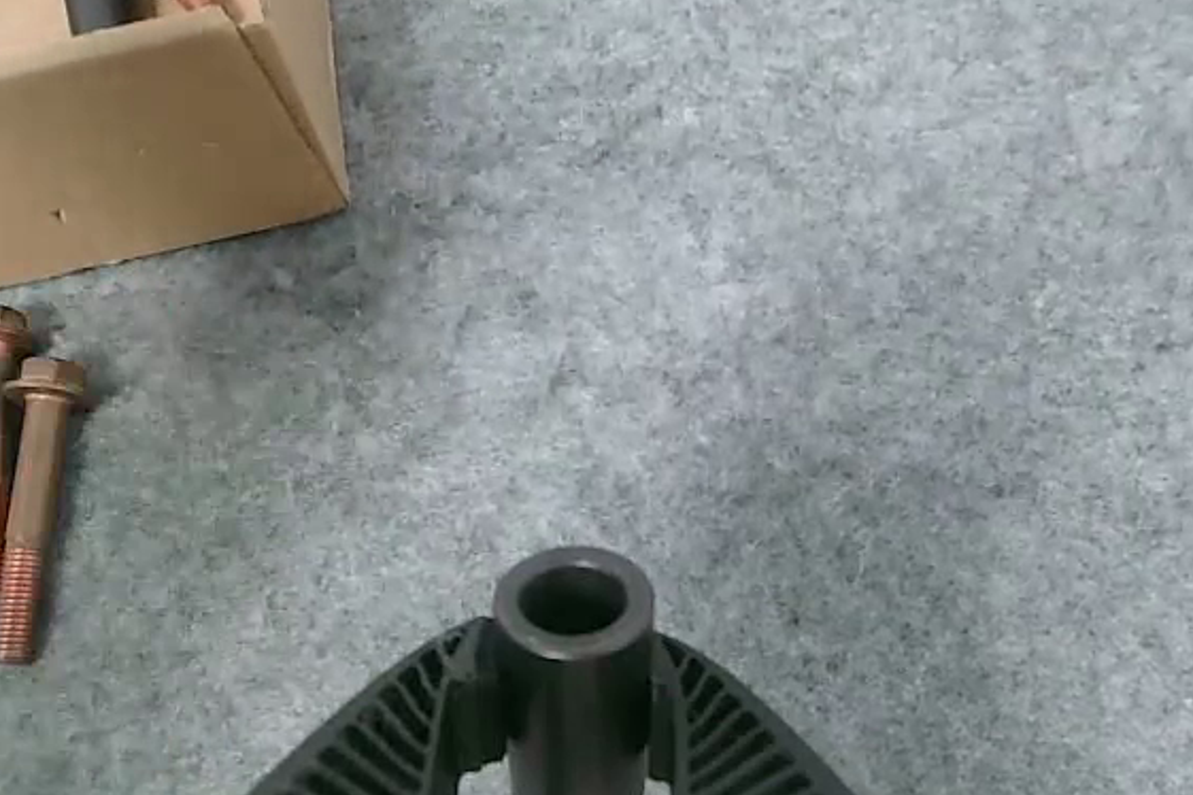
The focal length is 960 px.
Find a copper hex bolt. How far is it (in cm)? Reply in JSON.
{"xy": [49, 385], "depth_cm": 23.5}
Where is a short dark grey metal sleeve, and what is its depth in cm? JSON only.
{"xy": [575, 604], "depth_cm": 12.6}
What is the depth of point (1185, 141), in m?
0.251
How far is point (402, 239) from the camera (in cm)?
25.9
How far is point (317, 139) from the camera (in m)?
0.234
